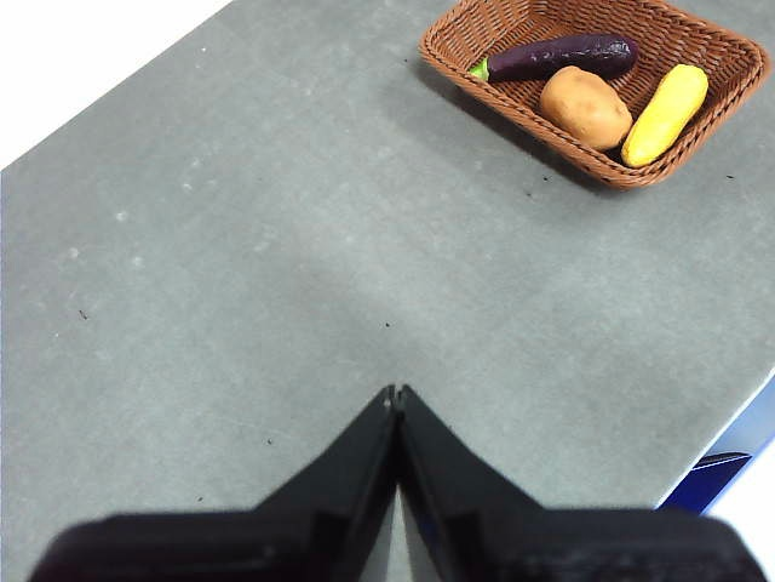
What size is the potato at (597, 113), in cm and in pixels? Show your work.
Real size ≈ 9.0 cm
Opposite edges: (547, 81), (626, 133)
Apparent size = √((626 − 547)² + (133 − 81)²) = 95 px
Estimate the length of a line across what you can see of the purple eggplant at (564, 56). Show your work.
Real size ≈ 15.2 cm
Opposite edges: (484, 59), (635, 55)
Apparent size = √((635 − 484)² + (59 − 55)²) = 151 px
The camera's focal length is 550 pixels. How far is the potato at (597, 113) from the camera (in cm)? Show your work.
Depth = focal length × real size / apparent size = 550 × 9.0 / 95 = 52.1 cm
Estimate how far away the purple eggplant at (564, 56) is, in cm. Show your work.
Depth = focal length × real size / apparent size = 550 × 15.2 / 151 = 55.4 cm
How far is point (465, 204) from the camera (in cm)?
55.2
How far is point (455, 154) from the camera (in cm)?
58.1
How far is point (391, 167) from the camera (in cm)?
59.0
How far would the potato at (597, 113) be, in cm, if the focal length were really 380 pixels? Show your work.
Depth = focal length × real size / apparent size = 380 × 9.0 / 95 = 36.0 cm
